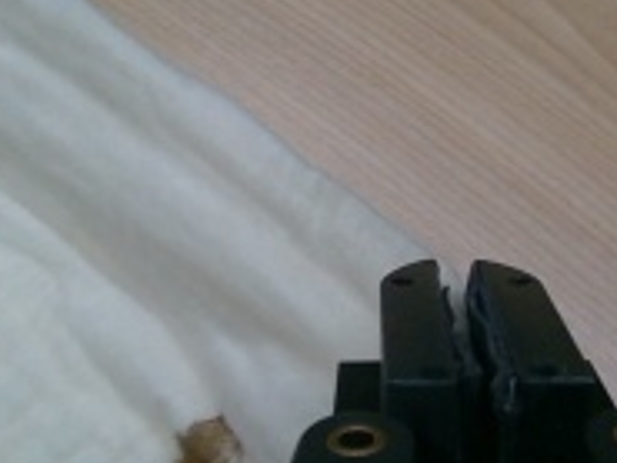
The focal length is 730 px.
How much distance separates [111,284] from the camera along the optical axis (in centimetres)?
16.3

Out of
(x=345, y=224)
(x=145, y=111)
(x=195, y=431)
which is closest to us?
(x=195, y=431)

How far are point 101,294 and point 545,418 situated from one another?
11.6 centimetres

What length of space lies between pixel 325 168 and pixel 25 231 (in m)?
0.07

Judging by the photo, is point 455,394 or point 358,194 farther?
point 358,194

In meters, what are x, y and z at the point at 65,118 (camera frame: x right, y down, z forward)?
(-0.060, -0.028, 0.189)

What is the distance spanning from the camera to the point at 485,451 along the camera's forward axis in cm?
7.6

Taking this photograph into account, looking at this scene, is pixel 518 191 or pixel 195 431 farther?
pixel 518 191

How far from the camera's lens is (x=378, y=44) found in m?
0.20

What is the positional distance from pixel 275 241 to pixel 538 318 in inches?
3.65

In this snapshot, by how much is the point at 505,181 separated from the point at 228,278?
6.9cm

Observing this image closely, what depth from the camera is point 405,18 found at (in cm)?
20.3

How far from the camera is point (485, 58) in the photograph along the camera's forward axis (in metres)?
0.19

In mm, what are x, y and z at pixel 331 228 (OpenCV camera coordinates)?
(6, -1, 168)

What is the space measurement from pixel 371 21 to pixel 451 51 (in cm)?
2.4

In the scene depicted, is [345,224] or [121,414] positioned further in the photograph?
[345,224]

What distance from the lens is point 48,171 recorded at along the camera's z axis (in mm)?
181

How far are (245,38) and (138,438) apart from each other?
11.0 centimetres

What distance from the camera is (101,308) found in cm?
16.0

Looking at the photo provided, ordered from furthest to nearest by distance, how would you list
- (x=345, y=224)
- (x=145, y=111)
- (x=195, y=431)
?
(x=145, y=111) > (x=345, y=224) > (x=195, y=431)

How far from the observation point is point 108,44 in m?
0.20

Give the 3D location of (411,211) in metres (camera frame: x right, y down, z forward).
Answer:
(0.025, -0.005, 0.169)

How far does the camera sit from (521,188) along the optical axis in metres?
0.17
